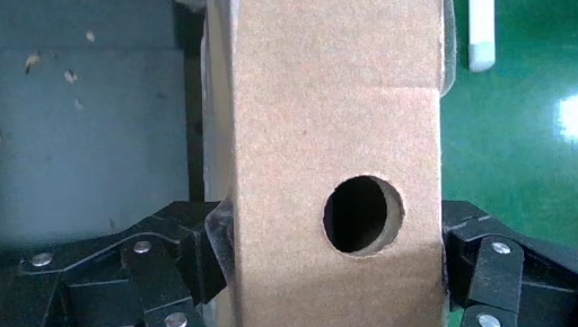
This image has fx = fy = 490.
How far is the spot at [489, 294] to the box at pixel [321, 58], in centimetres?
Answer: 6.3 cm
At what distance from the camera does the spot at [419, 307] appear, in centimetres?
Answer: 12.2 cm
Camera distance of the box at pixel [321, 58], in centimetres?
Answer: 11.5 cm
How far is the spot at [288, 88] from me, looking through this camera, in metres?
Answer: 0.114 m
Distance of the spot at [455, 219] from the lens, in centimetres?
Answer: 13.0 cm
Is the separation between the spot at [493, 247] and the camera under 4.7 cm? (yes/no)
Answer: no
